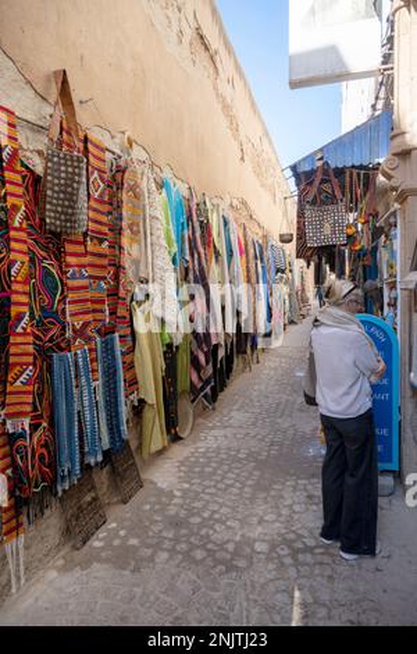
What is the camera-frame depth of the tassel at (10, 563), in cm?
204.3
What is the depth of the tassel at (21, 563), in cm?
209.6
